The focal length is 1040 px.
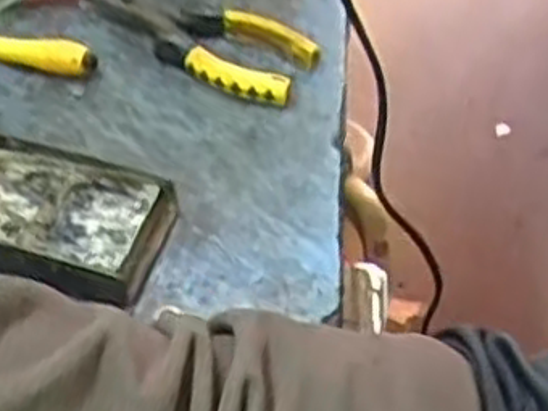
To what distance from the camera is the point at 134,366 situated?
1.081 ft

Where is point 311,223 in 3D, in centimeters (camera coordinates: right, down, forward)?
(1.9, 0.9, 52.1)

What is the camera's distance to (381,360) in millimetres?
378

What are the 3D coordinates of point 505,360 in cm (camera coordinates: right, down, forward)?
(8.9, 6.0, 39.3)

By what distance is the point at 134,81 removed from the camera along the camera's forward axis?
0.61 metres

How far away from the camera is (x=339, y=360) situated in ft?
1.20

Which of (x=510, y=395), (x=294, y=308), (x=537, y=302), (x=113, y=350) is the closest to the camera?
(x=113, y=350)

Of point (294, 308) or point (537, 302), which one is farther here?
point (537, 302)

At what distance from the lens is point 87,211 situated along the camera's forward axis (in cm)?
53.0

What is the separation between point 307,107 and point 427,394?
25.6 centimetres

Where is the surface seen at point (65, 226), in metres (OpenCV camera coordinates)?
(-0.102, 0.010, 0.523)

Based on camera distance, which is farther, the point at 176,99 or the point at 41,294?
the point at 176,99

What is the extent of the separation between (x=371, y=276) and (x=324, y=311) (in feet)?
0.17

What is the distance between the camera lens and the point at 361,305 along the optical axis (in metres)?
0.52

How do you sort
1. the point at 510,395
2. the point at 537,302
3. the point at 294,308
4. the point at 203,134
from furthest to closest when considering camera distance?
the point at 537,302 > the point at 203,134 > the point at 294,308 > the point at 510,395

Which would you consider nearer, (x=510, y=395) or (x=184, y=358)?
(x=184, y=358)

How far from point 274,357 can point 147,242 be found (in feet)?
0.56

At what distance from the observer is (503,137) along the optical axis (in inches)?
74.45

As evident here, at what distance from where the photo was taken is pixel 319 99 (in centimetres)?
59.4

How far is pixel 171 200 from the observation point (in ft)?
1.75

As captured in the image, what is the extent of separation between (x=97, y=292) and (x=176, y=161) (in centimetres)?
10.5

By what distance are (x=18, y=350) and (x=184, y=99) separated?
298 millimetres

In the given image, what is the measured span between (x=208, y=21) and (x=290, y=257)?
0.19 metres
